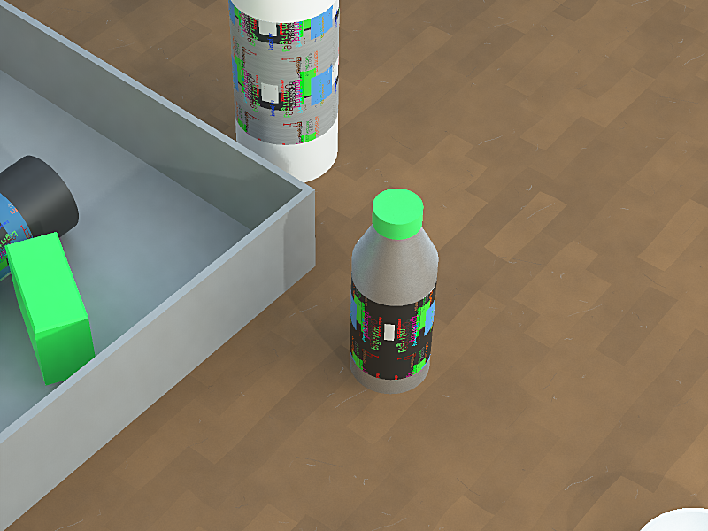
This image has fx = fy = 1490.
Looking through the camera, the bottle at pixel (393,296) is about 89.7 centimetres away.
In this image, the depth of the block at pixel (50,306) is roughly 93.7 centimetres.
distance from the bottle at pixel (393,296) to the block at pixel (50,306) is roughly 21.9 centimetres
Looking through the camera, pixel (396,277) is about 89.0 centimetres away.
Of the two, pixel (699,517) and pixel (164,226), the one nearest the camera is pixel (699,517).
